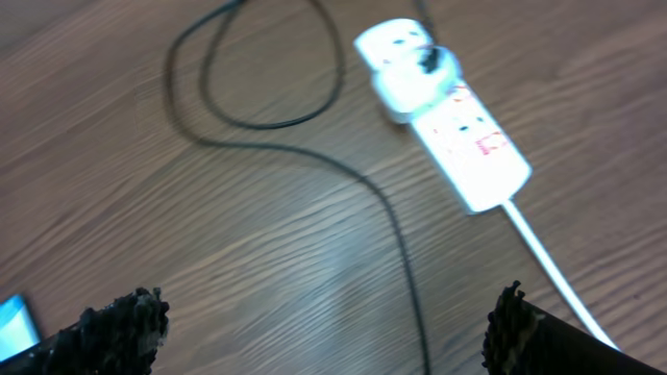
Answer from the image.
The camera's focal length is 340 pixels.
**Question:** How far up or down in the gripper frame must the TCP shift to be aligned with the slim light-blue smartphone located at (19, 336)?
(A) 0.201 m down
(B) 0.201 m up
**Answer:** A

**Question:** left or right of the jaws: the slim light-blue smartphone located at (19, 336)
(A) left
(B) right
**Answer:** A

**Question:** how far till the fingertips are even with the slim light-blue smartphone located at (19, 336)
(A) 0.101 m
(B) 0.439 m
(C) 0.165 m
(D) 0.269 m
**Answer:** C

